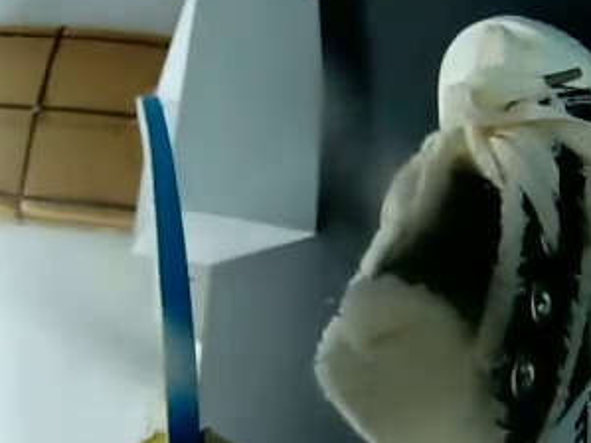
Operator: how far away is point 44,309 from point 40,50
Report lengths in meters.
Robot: 1.02
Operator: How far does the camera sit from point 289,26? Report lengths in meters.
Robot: 0.42
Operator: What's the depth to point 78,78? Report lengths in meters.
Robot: 1.35
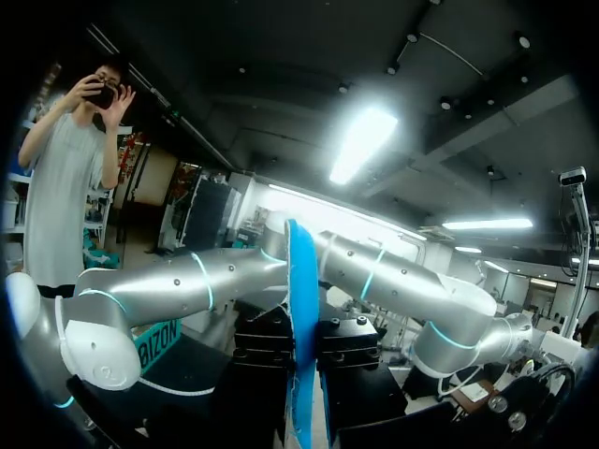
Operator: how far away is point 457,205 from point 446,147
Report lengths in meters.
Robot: 1.92
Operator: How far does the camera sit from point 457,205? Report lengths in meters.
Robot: 3.00
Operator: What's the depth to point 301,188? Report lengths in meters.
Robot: 4.76
